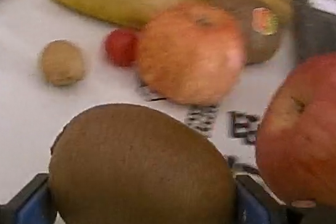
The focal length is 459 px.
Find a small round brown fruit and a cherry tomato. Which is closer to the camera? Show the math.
Small round brown fruit: pixel (63, 63), depth ≈ 25.3 cm
Cherry tomato: pixel (121, 46), depth ≈ 29.0 cm
Compare the depths: 25.3 < 29.0
Closer: small round brown fruit
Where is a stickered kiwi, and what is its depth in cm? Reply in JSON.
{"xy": [256, 28], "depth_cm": 31.5}
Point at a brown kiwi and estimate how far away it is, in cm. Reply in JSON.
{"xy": [142, 176], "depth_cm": 12.5}
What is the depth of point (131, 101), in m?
0.271
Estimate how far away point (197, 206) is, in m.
0.125
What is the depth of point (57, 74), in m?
0.253
